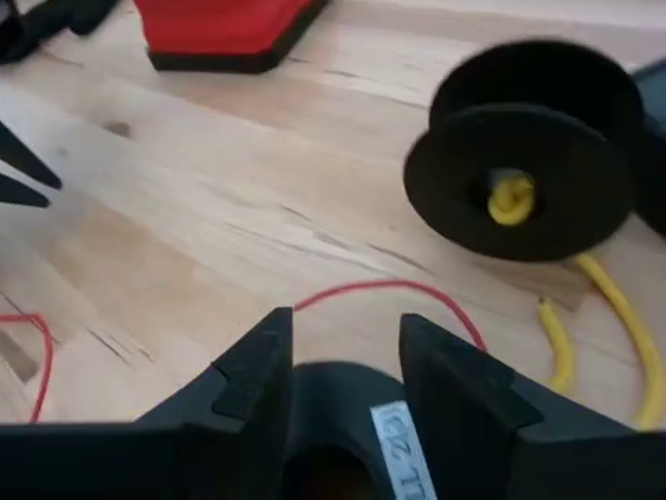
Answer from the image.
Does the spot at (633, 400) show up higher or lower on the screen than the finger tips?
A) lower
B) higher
A) lower
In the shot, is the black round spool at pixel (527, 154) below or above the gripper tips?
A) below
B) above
B) above
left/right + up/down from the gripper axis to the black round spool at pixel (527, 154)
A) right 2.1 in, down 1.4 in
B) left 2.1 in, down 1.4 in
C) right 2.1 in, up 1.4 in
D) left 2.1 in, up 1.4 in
C) right 2.1 in, up 1.4 in
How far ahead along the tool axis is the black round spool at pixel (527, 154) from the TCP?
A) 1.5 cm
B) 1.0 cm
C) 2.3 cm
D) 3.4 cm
D) 3.4 cm
